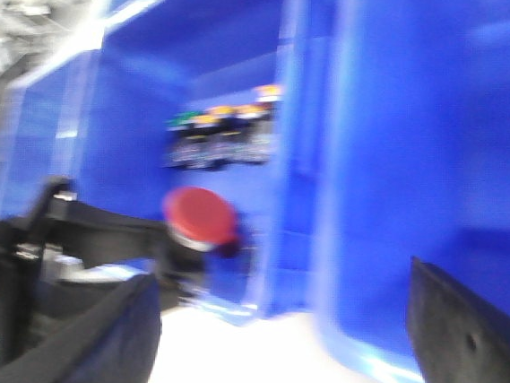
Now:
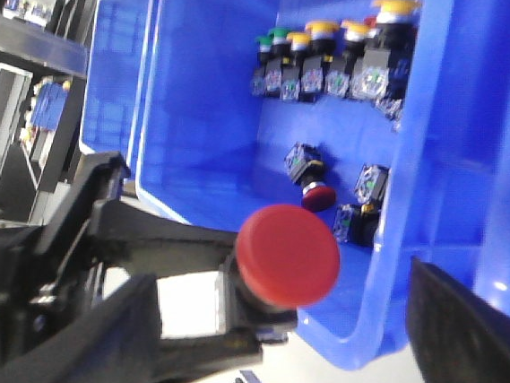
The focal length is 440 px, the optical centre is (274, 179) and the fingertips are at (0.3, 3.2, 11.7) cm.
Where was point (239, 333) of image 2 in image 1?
[169, 277]
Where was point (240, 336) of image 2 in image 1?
[169, 279]
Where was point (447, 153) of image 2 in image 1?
[302, 168]
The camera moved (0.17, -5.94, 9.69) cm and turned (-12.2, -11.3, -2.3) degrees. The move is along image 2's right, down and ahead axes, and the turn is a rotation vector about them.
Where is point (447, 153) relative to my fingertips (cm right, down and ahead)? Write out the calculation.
Match in image 1: (302, 168)
Lens distortion: small
With the camera's turn undone = (302, 168) rotated by (12.2, 11.3, 2.3) degrees = (396, 73)
Disparity in y = 73 − 153 = -80 px
Pixels from centre = 73 − 179 = -106 px
Depth = (focal length × move down − pixels from centre × move ahead) / disparity = (440 × (-5.94) − (-106) × 9.69) / (-80) = (-2613.6 − (-1027.14)) / (-80) = -1586.46 / (-80) = 19.8 cm
Right of the camera = (x − centre x) × depth / focal length = (447 − 274) × 19.8 / 440 = 7.8 cm
Down from the camera = (y − centre y) × depth / focal length = (153 − 179) × 19.8 / 440 = -1.2 cm
Offset = (right, down, depth) − fingertips = (7.8, -1.2, 19.8) − (0.3, 3.2, 11.7) = (7.5, -4.4, 8.1) cm
If I closed now, would that point be between the fingertips? no
